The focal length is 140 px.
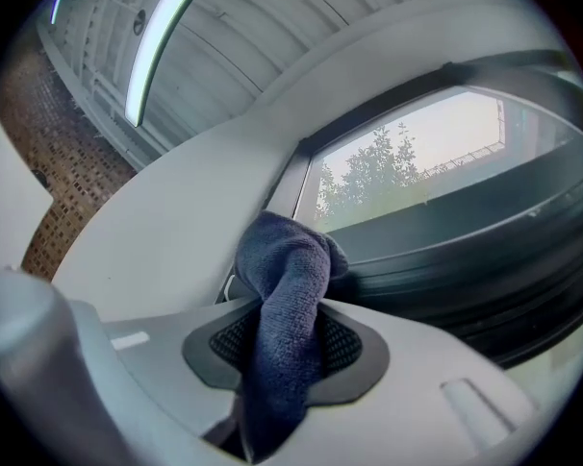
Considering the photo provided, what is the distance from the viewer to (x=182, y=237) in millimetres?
240

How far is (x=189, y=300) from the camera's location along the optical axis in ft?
0.724

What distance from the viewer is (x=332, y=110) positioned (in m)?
0.591

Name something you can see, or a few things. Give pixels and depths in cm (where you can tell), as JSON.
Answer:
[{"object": "cloth", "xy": [287, 302], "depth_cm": 8.0}, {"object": "frame bar", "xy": [462, 244]}]

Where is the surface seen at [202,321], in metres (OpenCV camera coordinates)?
(-0.045, 0.046, 0.061)

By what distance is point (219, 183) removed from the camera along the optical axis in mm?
334

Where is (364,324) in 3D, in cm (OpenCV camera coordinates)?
(3.8, 4.8, 6.5)

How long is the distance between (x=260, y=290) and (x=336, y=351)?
0.205 ft

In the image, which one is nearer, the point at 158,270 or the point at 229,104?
the point at 158,270

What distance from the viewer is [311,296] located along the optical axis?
0.083 metres

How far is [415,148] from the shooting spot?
0.394 metres

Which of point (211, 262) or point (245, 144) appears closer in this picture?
point (211, 262)

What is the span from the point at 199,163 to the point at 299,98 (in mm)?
649

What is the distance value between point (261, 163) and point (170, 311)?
1.606 ft

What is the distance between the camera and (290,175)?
52.2cm

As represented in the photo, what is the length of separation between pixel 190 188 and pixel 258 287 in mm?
295

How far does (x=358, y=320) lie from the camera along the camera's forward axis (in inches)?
2.74

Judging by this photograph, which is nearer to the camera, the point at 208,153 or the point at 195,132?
the point at 208,153
